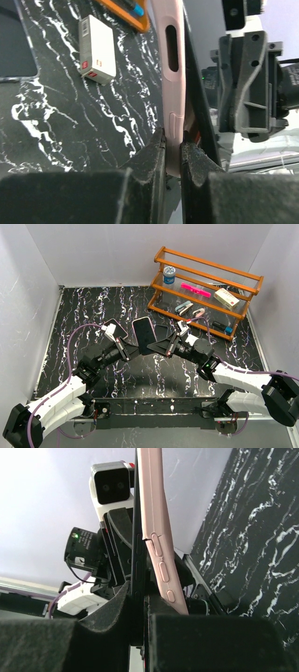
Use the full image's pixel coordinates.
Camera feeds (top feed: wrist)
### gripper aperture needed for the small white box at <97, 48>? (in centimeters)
roughly 6 cm

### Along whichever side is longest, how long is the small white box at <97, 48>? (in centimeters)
It comes to about 12 cm.

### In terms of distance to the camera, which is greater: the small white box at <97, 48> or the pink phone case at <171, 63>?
Looks like the small white box.

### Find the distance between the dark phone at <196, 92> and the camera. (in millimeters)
Looks like 121 mm.

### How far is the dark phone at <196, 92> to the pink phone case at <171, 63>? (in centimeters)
roughly 3 cm

